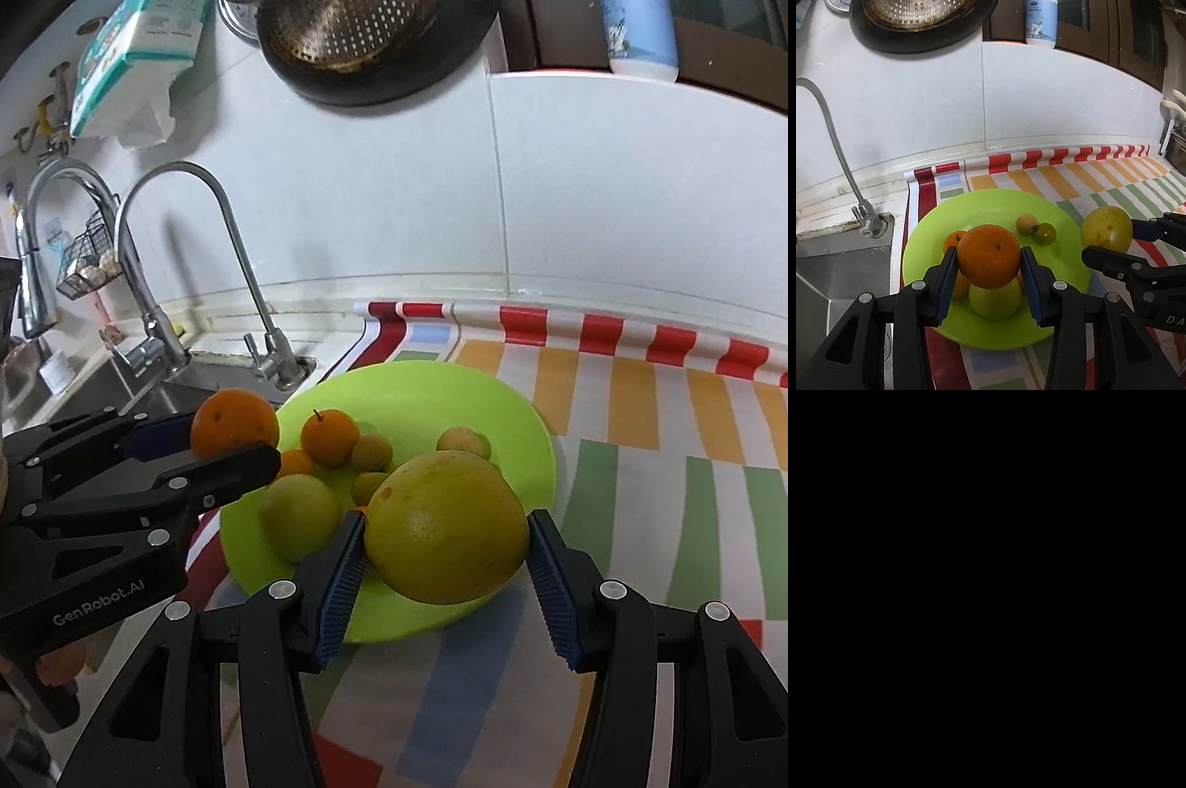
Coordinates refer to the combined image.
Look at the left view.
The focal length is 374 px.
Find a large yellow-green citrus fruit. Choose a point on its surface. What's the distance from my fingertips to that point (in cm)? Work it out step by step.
Where the fingertips would meet: at (449, 520), depth ≈ 12.9 cm
Large yellow-green citrus fruit: at (446, 528), depth ≈ 9.2 cm
Forward = object depth − fingertip depth = 9.2 − 12.9 = -3.7 cm
Right of the fingertips ≈ -0.1 cm
Down from the fingertips ≈ -0.8 cm
Straight-line distance = √(forward² + right² + down²) = √((-3.7)² + (-0.1)² + (-0.8)²) = 3.8 cm
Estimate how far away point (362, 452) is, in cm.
23.0
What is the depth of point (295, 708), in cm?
4.1
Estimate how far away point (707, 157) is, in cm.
18.0
